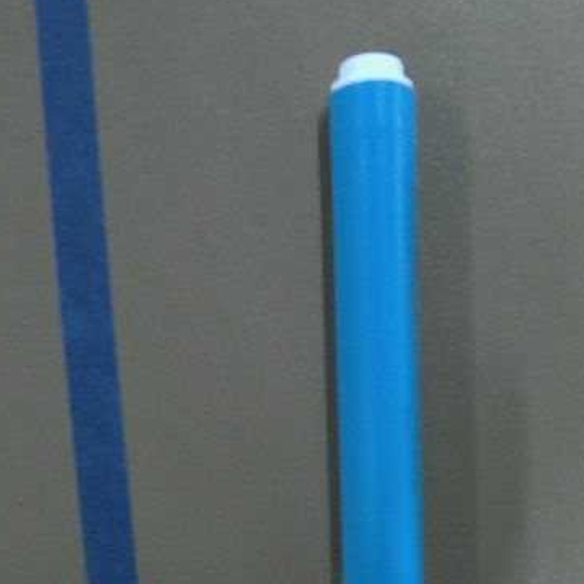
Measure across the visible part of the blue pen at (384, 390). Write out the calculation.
True size ≈ 1.4 cm
Edge pixels: (338, 391), (417, 390)
Size in pixels = √((417 − 338)² + (391 − 390)²) = 79 px
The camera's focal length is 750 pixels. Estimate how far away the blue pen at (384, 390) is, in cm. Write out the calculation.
Depth = focal length × true size ÷ size in pixels = 750 × 1.4 ÷ 79 = 13.3 cm
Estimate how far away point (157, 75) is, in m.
0.142
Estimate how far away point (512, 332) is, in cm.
14.5
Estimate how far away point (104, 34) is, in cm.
14.2
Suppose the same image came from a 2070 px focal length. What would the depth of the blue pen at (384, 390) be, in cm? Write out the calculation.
Depth = focal length × true size ÷ size in pixels = 2070 × 1.4 ÷ 79 = 36.7 cm
